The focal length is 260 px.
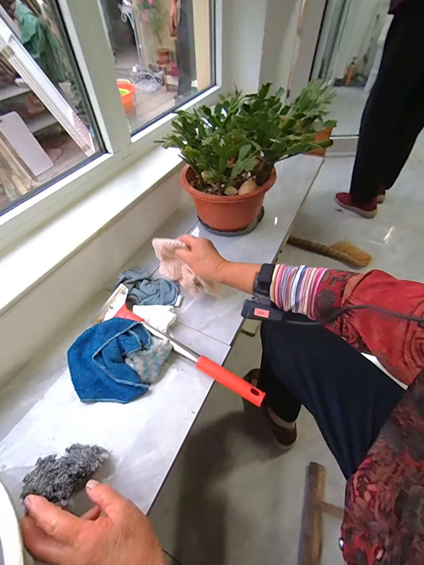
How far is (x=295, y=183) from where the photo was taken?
1.00m

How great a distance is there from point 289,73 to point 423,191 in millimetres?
1171

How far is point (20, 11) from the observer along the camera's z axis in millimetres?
1809

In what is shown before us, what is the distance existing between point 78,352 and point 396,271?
4.124 feet

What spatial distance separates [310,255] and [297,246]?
2.90 inches

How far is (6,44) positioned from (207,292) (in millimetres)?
2147

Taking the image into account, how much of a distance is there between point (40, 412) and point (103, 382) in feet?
0.39

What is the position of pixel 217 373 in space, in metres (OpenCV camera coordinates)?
(0.008, 0.154, 0.436)

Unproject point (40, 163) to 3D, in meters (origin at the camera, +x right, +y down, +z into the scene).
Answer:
(-1.462, -1.012, 2.199)

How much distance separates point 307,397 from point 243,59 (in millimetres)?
1147

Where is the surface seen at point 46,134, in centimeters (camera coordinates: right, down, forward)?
(-137.0, -122.8, 213.4)

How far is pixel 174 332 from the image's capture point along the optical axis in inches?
20.28

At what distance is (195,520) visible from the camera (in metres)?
0.68

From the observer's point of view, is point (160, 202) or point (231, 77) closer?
point (160, 202)

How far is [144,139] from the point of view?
663mm

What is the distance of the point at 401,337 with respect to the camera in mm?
267

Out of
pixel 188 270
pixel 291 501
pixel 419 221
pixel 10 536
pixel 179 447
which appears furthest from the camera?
pixel 419 221

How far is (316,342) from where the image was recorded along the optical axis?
0.44 metres

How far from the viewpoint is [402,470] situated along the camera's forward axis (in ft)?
0.81

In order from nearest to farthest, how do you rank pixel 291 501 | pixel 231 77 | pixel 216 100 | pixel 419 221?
pixel 216 100, pixel 291 501, pixel 231 77, pixel 419 221

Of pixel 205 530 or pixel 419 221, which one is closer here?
pixel 205 530

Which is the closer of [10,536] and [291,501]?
[10,536]

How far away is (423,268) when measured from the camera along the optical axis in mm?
1098
